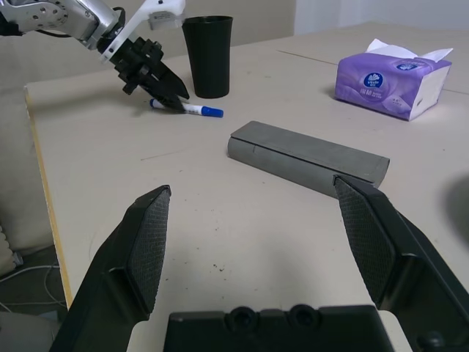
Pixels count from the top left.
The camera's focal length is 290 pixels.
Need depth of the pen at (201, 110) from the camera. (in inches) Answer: 17.1 inches
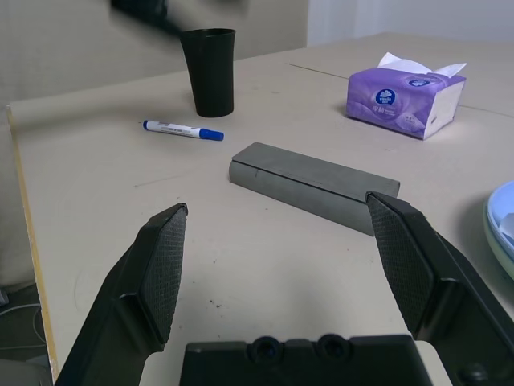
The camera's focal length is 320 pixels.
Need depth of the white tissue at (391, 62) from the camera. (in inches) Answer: 18.2 inches
